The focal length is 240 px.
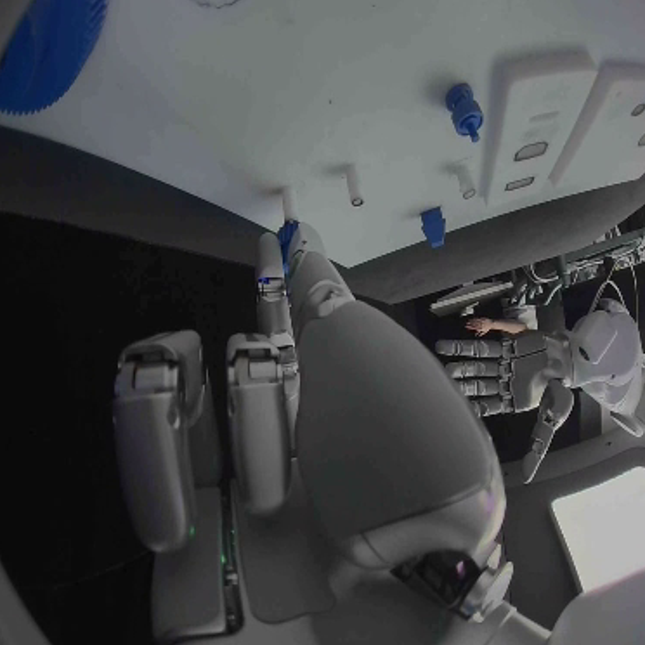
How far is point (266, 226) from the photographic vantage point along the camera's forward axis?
0.552 ft

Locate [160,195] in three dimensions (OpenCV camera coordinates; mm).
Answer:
(-99, -59, 114)

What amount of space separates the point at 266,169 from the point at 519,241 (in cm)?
38.3

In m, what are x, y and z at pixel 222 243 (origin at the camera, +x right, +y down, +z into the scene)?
(-0.086, -0.053, 0.186)

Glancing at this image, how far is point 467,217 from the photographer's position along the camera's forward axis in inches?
7.62

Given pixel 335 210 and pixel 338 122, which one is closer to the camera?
pixel 338 122

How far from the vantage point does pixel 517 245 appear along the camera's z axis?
11.55 inches

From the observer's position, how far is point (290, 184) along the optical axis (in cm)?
13.1

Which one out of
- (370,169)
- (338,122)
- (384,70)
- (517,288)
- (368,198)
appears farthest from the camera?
(517,288)

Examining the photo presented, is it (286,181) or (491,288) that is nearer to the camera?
(286,181)

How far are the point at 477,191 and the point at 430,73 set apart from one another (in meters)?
0.115

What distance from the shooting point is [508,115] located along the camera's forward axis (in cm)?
7.3

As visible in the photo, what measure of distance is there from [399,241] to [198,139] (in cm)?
20.7

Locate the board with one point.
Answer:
[390, 51]

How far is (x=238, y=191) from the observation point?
12.7 centimetres

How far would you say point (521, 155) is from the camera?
9.7 cm

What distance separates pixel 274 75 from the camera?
2.65 inches

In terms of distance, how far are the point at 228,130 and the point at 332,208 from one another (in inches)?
3.56
